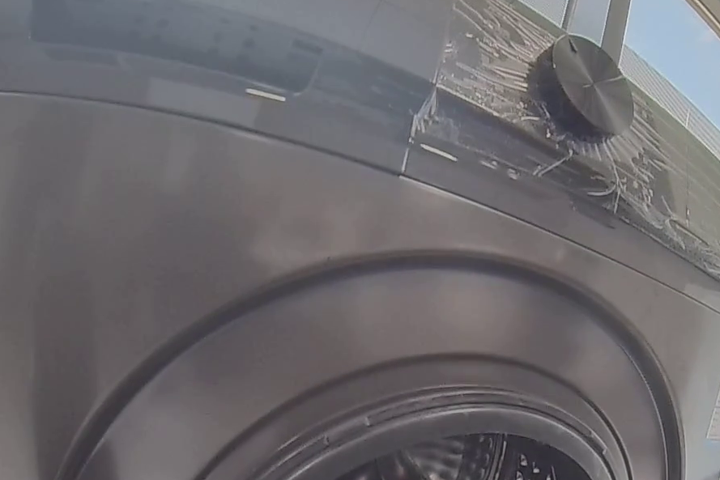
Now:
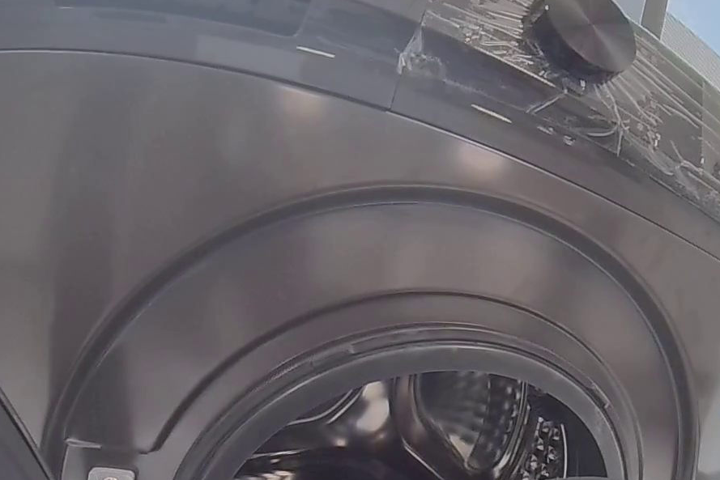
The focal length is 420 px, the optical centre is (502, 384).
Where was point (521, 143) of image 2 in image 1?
[527, 205]
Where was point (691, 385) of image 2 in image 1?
[679, 424]
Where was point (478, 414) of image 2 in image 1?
[453, 451]
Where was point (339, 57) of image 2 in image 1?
[351, 117]
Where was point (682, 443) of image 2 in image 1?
[668, 475]
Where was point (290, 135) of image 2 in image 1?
[301, 201]
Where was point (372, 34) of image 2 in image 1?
[381, 92]
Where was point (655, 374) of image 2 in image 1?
[646, 416]
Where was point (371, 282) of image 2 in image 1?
[384, 351]
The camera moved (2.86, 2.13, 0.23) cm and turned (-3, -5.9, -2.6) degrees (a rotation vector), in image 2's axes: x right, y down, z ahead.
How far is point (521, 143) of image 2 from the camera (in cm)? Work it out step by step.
Match in image 1: (527, 205)
Lens distortion: too large to triangulate
Depth ≈ 19.2 cm
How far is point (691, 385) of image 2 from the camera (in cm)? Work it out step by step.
Match in image 1: (679, 424)
Lens distortion: too large to triangulate
Depth ≈ 31.0 cm
